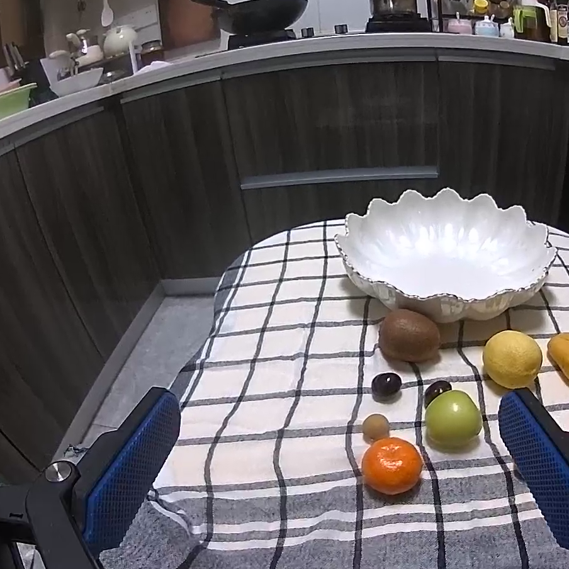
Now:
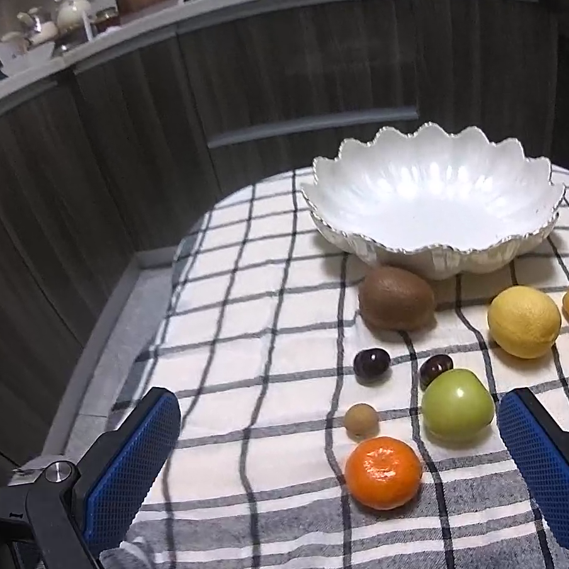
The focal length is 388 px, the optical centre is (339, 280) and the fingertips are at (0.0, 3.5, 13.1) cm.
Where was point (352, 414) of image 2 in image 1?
[369, 422]
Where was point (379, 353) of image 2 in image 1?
[393, 377]
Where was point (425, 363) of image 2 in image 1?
[429, 387]
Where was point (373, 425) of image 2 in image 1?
[385, 432]
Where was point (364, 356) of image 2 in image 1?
[381, 379]
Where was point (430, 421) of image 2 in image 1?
[431, 429]
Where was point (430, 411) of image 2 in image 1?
[431, 421]
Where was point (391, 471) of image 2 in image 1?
[399, 461]
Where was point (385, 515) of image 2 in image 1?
[391, 500]
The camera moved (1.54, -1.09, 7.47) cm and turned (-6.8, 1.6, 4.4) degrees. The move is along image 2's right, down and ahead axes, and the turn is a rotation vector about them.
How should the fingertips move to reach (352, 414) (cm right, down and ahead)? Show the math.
Match in image 1: (369, 422)
Lens distortion: small
Without the rotation = (369, 422) rotated by (6.8, -1.6, -4.4) degrees = (366, 369)
Parallax in y = 369 - 414 = -45 px
Pixels from centre = 369 - 280 = 89 px
Depth = (focal length × move down - pixels from centre × move ahead) / parallax = (388 × (-1.09) - 89 × 7.47) / (-45) = (-422.92 - 664.83) / (-45) = -1087.75 / (-45) = 24.2 cm
Right of the camera ≈ 0.9 cm
Down from the camera ≈ 8.7 cm
Offset = (right, down, depth) - fingertips = (0.9, 8.7, 24.2) - (0.0, 3.5, 13.1) = (0.9, 5.2, 11.1) cm
If I closed now, would that point be between the fingertips? no
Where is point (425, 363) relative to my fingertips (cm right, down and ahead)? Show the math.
Match in image 1: (429, 387)
Lens distortion: too large to triangulate
Estimated depth ≈ 27.3 cm
Right of the camera ≈ 6.3 cm
Down from the camera ≈ 6.0 cm
Offset = (right, down, depth) - fingertips = (6.3, 6.0, 27.3) - (0.0, 3.5, 13.1) = (6.3, 2.5, 14.2) cm
If I closed now, would that point be between the fingertips? no
